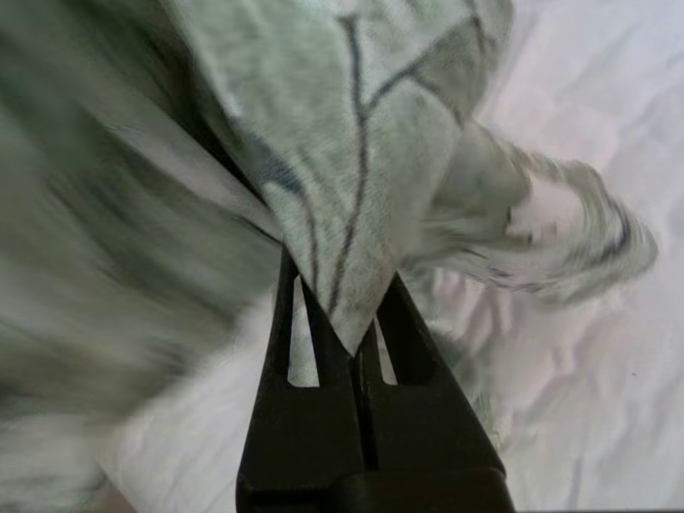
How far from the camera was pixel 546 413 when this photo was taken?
17.73 inches

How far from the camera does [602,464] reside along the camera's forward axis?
427 mm

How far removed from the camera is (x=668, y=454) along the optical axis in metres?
0.412

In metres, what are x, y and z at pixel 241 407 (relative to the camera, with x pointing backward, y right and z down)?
(-0.553, -0.116, 0.171)

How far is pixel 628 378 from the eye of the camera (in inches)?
16.97

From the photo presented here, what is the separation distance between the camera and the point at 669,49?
0.461 metres

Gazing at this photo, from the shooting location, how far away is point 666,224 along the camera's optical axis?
441mm

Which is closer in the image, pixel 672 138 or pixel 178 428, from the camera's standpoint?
pixel 672 138

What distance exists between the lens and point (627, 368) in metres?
0.433

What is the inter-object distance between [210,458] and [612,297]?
1.467ft

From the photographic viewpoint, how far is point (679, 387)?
0.417 metres

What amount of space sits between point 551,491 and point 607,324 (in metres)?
0.151

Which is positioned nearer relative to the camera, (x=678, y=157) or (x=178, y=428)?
(x=678, y=157)

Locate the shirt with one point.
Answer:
[338, 128]

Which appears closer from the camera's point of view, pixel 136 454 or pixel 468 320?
pixel 468 320

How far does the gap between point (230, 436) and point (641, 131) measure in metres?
0.513

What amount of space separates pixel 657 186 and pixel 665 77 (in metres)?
0.099

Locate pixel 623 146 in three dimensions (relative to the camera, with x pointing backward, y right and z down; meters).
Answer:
(-0.463, 0.250, -0.099)
